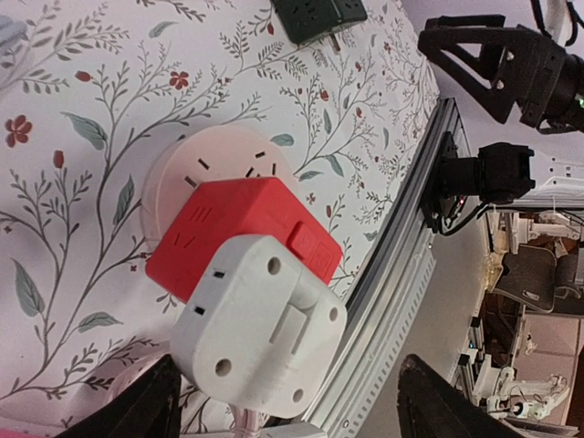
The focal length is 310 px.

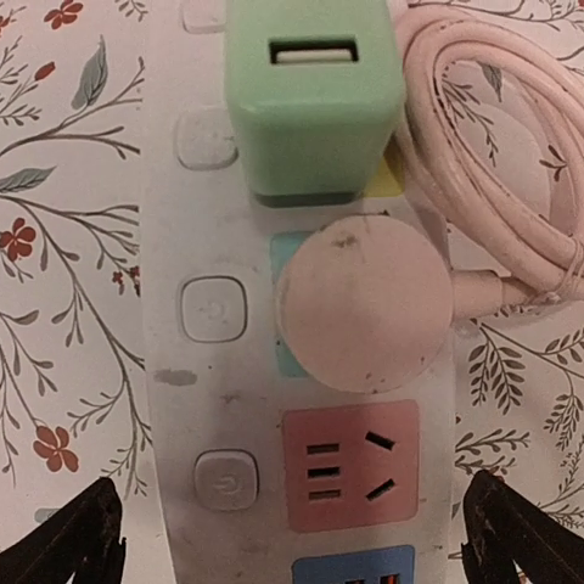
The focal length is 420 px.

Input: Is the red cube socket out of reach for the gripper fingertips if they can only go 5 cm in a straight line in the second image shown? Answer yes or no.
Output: No
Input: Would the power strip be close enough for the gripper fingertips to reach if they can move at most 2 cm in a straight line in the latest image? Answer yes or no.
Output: Yes
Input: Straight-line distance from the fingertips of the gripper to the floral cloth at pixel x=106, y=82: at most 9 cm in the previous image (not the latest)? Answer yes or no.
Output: No
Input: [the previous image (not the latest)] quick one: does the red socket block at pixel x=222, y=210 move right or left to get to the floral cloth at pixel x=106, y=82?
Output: Left
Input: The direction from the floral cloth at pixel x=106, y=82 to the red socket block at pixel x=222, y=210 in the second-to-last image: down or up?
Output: Down
